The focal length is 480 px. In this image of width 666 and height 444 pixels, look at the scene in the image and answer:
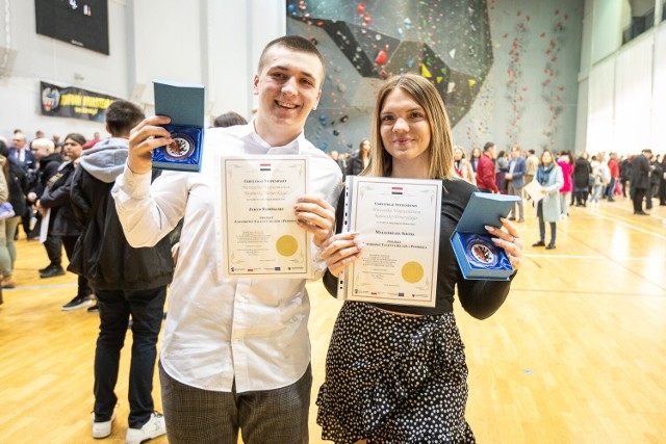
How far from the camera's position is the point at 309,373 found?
1.56 metres

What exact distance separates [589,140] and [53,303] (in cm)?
2012

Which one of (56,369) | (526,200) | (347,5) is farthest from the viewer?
(347,5)

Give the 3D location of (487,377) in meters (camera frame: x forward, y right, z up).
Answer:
(3.35, 1.08, -1.09)

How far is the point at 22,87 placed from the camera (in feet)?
28.6

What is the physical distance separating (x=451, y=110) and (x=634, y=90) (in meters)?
6.10

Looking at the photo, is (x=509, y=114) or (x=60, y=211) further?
(x=509, y=114)

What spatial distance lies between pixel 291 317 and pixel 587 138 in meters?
21.3

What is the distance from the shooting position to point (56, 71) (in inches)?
369

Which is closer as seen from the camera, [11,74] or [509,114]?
[11,74]

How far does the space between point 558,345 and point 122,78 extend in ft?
34.4

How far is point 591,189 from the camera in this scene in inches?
627

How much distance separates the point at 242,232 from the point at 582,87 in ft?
72.7

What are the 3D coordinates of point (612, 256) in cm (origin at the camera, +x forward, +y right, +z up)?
(732, 426, -52)

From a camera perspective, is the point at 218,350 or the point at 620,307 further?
the point at 620,307

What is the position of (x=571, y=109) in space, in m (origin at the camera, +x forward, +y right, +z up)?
(20.31, 10.11, 4.76)

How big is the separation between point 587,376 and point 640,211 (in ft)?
36.1

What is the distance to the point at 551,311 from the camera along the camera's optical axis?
188 inches

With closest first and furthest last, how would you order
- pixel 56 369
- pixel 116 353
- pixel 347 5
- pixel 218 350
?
pixel 218 350 < pixel 116 353 < pixel 56 369 < pixel 347 5

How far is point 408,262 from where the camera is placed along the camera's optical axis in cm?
141

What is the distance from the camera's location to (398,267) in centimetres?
141

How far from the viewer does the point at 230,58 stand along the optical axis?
49.3ft

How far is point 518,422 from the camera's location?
279 cm
